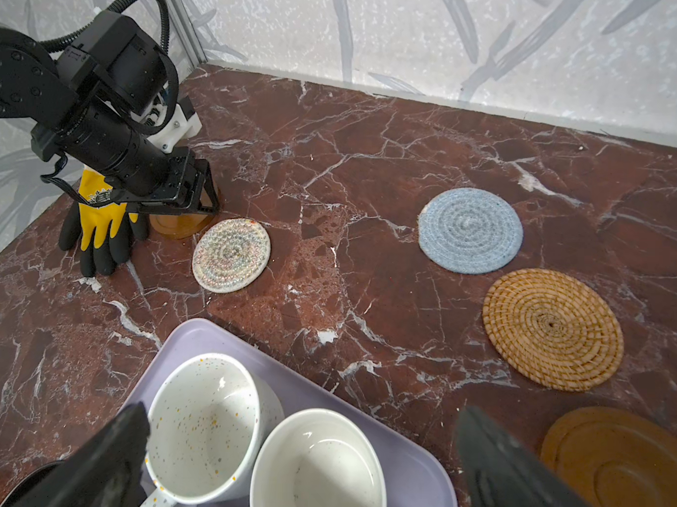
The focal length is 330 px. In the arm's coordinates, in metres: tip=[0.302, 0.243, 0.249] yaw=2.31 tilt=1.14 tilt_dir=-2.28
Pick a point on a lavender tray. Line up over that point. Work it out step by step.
Lavender tray: pixel (422, 499)
Spot straight below the gripper: (362, 473)
Gap right in the image: about 0.045 m
Gap up in the image: about -0.016 m
Image right, in the arm's axes = (cos(yaw), sin(yaw)) = (cos(2.31), sin(2.31)) = (-0.674, 0.739)
Image up, in the arm's axes = (-sin(yaw), cos(yaw)) = (-0.739, -0.674)
Move = gap right * image right + gap up * image up = 0.045 * (-0.674, 0.739) + (-0.016) * (-0.739, -0.674) = (-0.019, 0.044) m
Goal = tip + move = (0.302, 0.243) + (-0.019, 0.044) = (0.283, 0.287) m
Length of the move = sqrt((-0.019)^2 + 0.044^2) = 0.048 m
Lined up before moving (within 0.02 m)? 0.048 >= 0.02, so no
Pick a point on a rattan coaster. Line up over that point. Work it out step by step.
Rattan coaster: pixel (552, 327)
Spot straight below the gripper: (362, 473)
Gap right in the image: about 0.185 m
Gap up in the image: about 0.099 m
Image right, in the arm's axes = (cos(yaw), sin(yaw)) = (cos(2.31), sin(2.31)) = (-0.674, 0.739)
Image up, in the arm's axes = (-sin(yaw), cos(yaw)) = (-0.739, -0.674)
Move = gap right * image right + gap up * image up = 0.185 * (-0.674, 0.739) + 0.099 * (-0.739, -0.674) = (-0.198, 0.070) m
Goal = tip + move = (0.302, 0.243) + (-0.198, 0.070) = (0.104, 0.313) m
Length of the move = sqrt((-0.198)^2 + 0.070^2) = 0.210 m
Lined up before moving (within 0.02 m)? 0.210 >= 0.02, so no
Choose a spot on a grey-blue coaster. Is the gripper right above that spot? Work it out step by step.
Grey-blue coaster: pixel (467, 223)
Spot straight below the gripper: (362, 473)
Gap right in the image: about 0.146 m
Gap up in the image: about 0.217 m
Image right, in the arm's axes = (cos(yaw), sin(yaw)) = (cos(2.31), sin(2.31)) = (-0.674, 0.739)
Image up, in the arm's axes = (-sin(yaw), cos(yaw)) = (-0.739, -0.674)
Move = gap right * image right + gap up * image up = 0.146 * (-0.674, 0.739) + 0.217 * (-0.739, -0.674) = (-0.259, -0.038) m
Goal = tip + move = (0.302, 0.243) + (-0.259, -0.038) = (0.043, 0.205) m
Length of the move = sqrt((-0.259)^2 + (-0.038)^2) = 0.262 m
Lined up (within 0.02 m)? 0.262 >= 0.02, so no
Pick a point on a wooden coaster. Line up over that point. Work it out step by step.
Wooden coaster: pixel (625, 464)
Spot straight below the gripper: (362, 473)
Gap right in the image: about 0.192 m
Gap up in the image: about 0.002 m
Image right, in the arm's axes = (cos(yaw), sin(yaw)) = (cos(2.31), sin(2.31)) = (-0.674, 0.739)
Image up, in the arm's axes = (-sin(yaw), cos(yaw)) = (-0.739, -0.674)
Move = gap right * image right + gap up * image up = 0.192 * (-0.674, 0.739) + 0.002 * (-0.739, -0.674) = (-0.131, 0.141) m
Goal = tip + move = (0.302, 0.243) + (-0.131, 0.141) = (0.171, 0.384) m
Length of the move = sqrt((-0.131)^2 + 0.141^2) = 0.192 m
Lined up before moving (within 0.02 m)? 0.192 >= 0.02, so no
